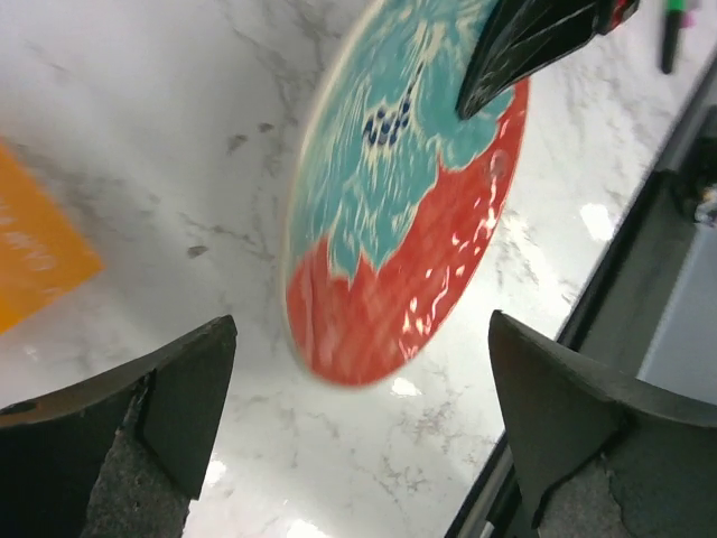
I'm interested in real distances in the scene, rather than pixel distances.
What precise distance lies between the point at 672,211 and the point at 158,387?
643mm

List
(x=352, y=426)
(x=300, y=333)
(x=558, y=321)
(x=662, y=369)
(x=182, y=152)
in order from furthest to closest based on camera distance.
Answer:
(x=662, y=369) → (x=558, y=321) → (x=352, y=426) → (x=182, y=152) → (x=300, y=333)

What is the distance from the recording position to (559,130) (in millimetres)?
412

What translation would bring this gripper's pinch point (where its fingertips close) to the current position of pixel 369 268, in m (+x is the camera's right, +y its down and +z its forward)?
(0.004, -0.020, 0.065)

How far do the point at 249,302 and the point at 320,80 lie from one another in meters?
0.141

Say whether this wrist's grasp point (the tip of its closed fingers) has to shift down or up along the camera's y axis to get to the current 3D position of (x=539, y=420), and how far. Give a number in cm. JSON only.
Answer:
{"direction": "down", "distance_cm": 1.7}

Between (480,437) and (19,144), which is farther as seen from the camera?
(480,437)

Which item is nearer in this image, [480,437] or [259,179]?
[259,179]

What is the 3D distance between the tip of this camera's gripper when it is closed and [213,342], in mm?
48

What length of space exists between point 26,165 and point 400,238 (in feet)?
0.562

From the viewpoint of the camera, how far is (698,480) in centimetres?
5.6

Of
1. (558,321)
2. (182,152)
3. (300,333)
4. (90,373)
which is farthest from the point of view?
(558,321)

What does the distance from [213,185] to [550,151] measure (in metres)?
0.312

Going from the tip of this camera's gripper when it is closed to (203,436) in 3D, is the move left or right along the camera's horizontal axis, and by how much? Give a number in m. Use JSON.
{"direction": "left", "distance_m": 0.042}

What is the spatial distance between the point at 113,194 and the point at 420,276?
0.533 feet

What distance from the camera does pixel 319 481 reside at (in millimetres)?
269

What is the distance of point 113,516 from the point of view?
7.9 cm

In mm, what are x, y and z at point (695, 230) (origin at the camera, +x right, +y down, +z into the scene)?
(451, -55, 593)

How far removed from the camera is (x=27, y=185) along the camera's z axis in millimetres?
174

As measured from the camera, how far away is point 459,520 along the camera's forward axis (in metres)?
0.343

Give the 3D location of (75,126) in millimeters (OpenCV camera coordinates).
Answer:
(-130, -65, 195)

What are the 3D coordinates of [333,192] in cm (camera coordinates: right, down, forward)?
(-1.2, -3.0, 16.9)

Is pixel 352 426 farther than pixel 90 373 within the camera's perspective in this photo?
Yes

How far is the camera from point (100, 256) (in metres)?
0.202

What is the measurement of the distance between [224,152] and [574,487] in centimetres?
21.6

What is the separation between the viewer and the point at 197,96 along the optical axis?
0.226 m

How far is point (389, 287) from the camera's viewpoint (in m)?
0.230
